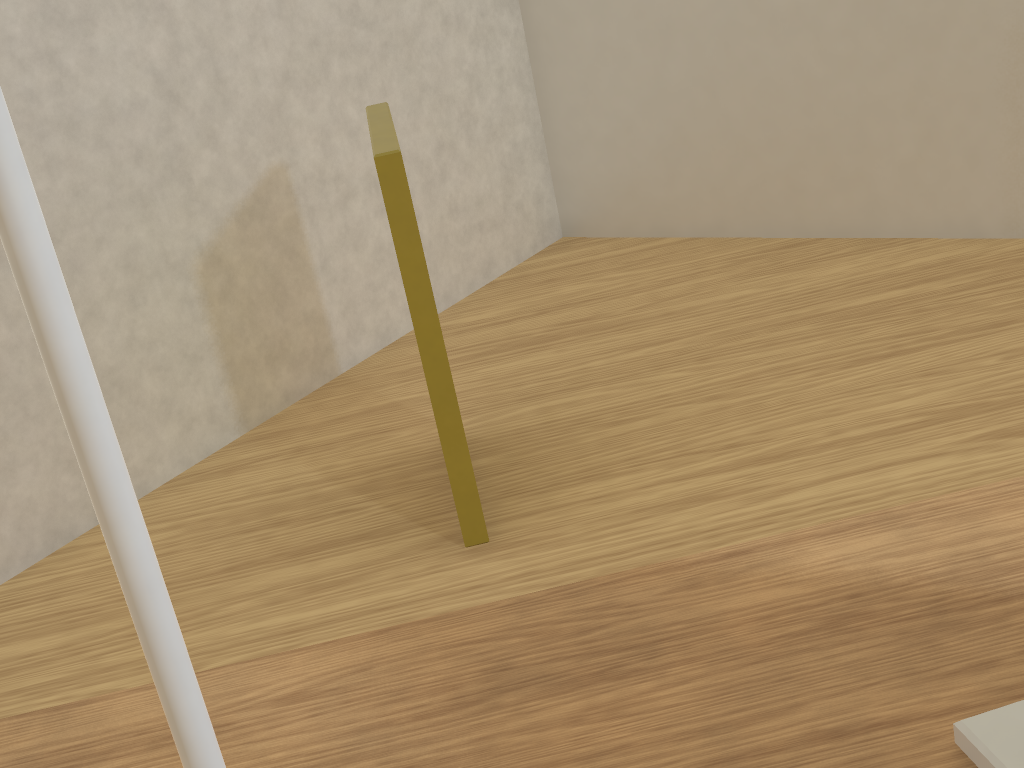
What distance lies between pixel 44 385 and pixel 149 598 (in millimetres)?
2730

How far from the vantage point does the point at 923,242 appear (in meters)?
3.672

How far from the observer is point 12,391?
281.0cm

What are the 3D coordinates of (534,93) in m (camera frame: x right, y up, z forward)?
(0.070, 0.901, 4.222)

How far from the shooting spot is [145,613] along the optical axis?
0.297 metres

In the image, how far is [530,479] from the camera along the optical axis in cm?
279.2

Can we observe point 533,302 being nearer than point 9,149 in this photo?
No

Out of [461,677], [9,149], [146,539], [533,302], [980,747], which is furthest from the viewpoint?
[533,302]

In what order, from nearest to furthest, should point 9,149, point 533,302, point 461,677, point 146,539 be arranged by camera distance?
point 9,149, point 146,539, point 461,677, point 533,302

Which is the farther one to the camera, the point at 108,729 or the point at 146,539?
the point at 108,729

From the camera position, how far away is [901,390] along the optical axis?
284.1 cm

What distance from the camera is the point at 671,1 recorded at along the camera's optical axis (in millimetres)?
3839

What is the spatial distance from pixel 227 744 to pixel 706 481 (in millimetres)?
2131

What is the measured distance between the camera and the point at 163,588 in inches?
11.78

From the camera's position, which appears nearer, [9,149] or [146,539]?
[9,149]

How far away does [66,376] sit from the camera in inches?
10.89

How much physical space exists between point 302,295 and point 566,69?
1207mm

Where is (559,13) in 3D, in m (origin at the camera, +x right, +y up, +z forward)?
(0.142, 1.105, 4.062)

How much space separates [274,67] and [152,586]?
3191 millimetres

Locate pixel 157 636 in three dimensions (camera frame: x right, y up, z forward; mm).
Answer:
(-78, -56, 299)

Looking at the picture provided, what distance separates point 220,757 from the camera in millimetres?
316

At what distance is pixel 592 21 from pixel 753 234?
2.579 feet
